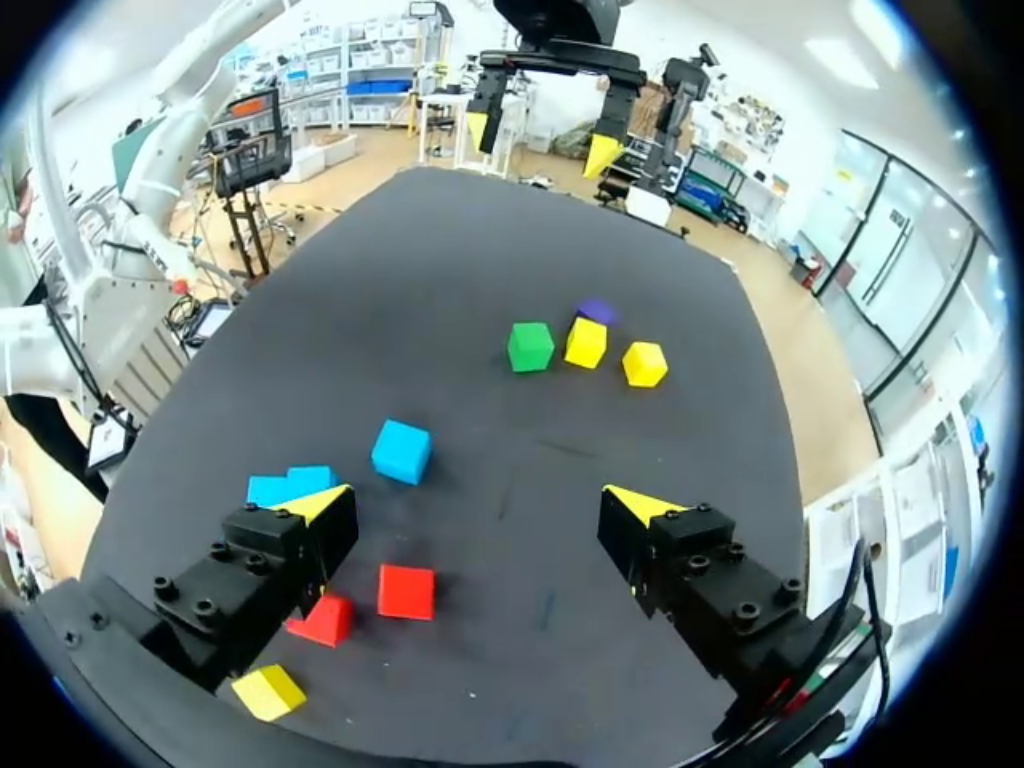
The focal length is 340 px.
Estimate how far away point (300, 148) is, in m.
2.182
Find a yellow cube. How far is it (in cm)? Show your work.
Location: (588, 336)
Edge pixels: (579, 366), (594, 321)
Size in pixels = √((594 - 579)² + (366 - 321)²) = 47 px
Actual size ≈ 4.3 cm
Distance from the camera = focal length · actual size / size in pixels = 340 · 4.3 / 47 = 31.1 cm
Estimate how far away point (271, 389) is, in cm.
24.6
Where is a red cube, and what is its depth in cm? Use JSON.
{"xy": [404, 596], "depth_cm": 15.0}
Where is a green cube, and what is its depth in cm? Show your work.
Location: (532, 344)
Edge pixels: (531, 324), (531, 370)
Size in pixels = 370 - 324 = 46 px
Actual size ≈ 4.0 cm
Distance from the camera = focal length · actual size / size in pixels = 340 · 4.0 / 46 = 29.6 cm
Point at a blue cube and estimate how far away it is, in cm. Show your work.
Location: (400, 455)
Edge pixels: (374, 443), (426, 460)
Size in pixels = √((426 - 374)² + (460 - 443)²) = 55 px
Actual size ≈ 3.5 cm
Distance from the camera = focal length · actual size / size in pixels = 340 · 3.5 / 55 = 21.6 cm
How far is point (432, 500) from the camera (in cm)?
21.7
